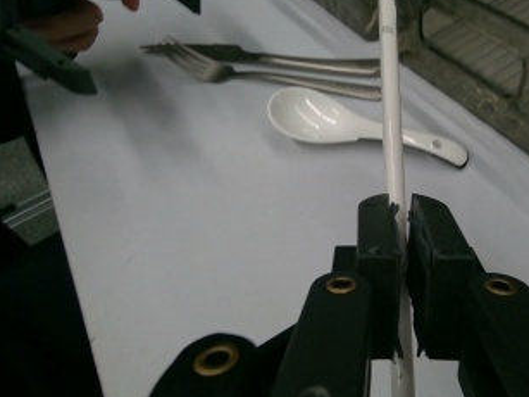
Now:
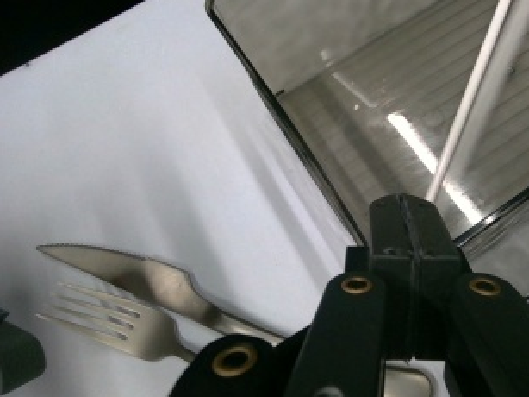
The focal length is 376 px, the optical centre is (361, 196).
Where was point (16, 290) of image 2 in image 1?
[122, 70]
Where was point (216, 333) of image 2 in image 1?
[257, 67]
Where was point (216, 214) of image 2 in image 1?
[254, 24]
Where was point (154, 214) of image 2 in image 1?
[213, 29]
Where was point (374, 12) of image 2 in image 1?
out of view
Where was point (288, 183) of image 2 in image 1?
[299, 7]
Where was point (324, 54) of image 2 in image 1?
out of view
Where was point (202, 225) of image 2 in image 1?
[245, 29]
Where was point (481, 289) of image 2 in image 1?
on the gripper
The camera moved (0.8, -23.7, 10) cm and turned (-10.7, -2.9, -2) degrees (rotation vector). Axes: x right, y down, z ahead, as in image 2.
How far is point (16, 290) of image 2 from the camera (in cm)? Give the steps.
In image 1: (122, 70)
Lens distortion: small
Corrected for the turn = (122, 70) rotated by (10.7, 2.9, 2) degrees = (135, -18)
Disparity in y = -18 - 290 = -308 px
Pixels from centre = -18 - 196 = -214 px
Depth = (focal length * move down - pixels from centre * move ahead) / disparity = (376 * (-23.7) - (-214) * 10) / (-308) = (-8911.2 - (-2140)) / (-308) = -6771.2 / (-308) = 22.0 cm
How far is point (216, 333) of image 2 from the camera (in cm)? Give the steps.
In image 1: (257, 67)
Lens distortion: small
Corrected for the turn = (257, 67) rotated by (10.7, 2.9, 2) degrees = (275, -19)
Disparity in y = -19 - 333 = -352 px
Pixels from centre = -19 - 196 = -215 px
Depth = (focal length * move down - pixels from centre * move ahead) / disparity = (376 * (-23.7) - (-215) * 10) / (-352) = (-8911.2 - (-2150)) / (-352) = -6761.2 / (-352) = 19.2 cm
